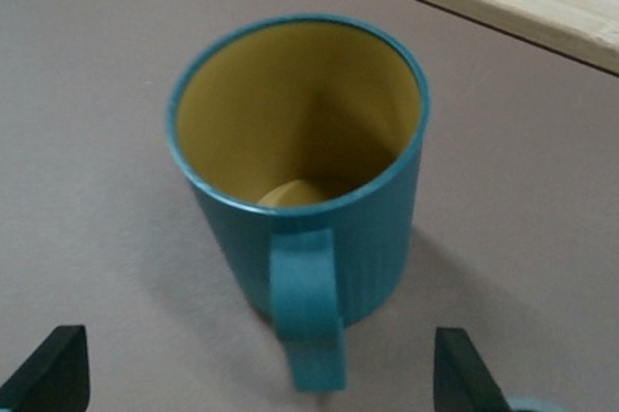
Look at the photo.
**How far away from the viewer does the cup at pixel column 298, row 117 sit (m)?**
0.242

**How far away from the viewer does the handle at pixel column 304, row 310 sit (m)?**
0.158

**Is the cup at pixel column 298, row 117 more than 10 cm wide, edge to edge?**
no

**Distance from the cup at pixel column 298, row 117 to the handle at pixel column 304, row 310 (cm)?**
10.0

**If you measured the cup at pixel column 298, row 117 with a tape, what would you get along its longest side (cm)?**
11.4

